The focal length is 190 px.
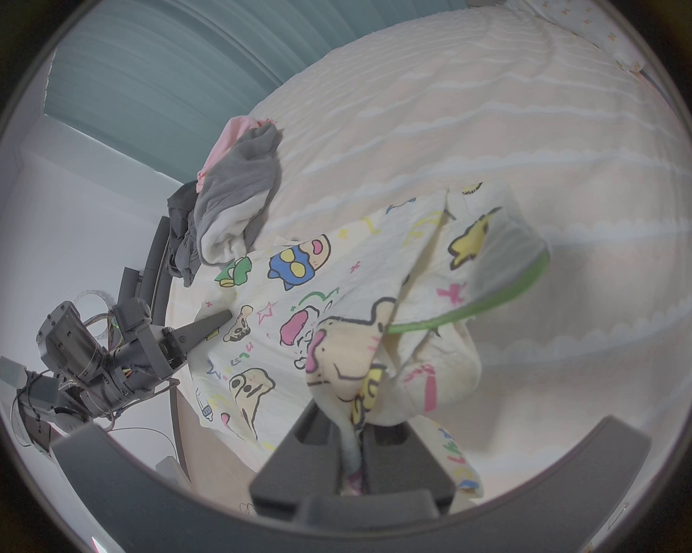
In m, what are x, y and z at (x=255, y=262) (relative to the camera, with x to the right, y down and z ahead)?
(-0.093, -0.015, 0.180)

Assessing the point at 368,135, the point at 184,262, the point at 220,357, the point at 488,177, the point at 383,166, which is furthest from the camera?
the point at 184,262

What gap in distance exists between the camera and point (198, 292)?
1.248 feet

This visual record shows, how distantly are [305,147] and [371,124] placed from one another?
13.3 centimetres

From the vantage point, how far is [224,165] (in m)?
0.25

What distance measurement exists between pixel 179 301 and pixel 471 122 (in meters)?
0.78

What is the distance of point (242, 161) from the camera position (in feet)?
0.84

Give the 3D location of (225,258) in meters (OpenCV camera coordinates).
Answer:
(-0.183, -0.028, 0.252)

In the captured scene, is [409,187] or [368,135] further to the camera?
[368,135]

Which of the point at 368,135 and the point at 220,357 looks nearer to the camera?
the point at 220,357

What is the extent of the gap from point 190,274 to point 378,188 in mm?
535

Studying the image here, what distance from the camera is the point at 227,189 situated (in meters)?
0.24

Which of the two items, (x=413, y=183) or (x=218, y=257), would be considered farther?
(x=218, y=257)

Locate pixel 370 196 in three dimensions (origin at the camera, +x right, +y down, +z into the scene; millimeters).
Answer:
(25, -81, 178)

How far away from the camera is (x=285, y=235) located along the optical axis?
9.37 inches

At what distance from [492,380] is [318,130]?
1.316 feet

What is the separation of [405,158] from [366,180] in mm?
47

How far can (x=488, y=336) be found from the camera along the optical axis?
86mm

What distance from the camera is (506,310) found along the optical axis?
84mm

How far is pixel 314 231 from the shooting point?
20.8 centimetres

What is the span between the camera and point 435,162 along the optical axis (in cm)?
14.7

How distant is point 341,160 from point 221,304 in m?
0.23

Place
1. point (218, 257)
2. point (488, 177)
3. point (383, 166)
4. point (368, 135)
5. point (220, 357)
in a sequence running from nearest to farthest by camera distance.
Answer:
point (488, 177) < point (220, 357) < point (383, 166) < point (368, 135) < point (218, 257)
